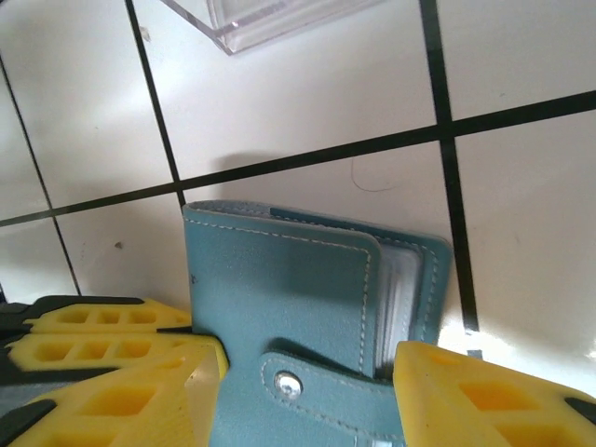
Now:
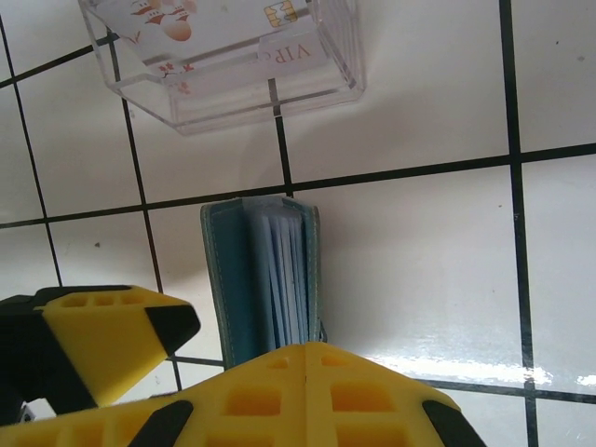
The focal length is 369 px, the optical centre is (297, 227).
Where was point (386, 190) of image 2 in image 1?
out of view
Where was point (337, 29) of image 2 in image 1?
out of view
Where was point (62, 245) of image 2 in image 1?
[76, 247]
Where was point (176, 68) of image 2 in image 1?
out of view
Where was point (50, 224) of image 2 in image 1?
[58, 219]
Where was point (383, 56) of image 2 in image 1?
out of view
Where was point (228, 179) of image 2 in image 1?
[317, 122]
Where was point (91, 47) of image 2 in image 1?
out of view
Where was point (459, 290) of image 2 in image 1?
out of view
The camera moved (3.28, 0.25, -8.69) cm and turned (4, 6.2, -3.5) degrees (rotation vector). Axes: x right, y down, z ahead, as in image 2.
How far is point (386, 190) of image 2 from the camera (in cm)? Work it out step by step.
In image 1: out of view, so can't triangulate
Depth ≈ 16.6 cm
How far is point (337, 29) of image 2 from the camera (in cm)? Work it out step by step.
In image 1: out of view, so can't triangulate
Depth ≈ 14.4 cm
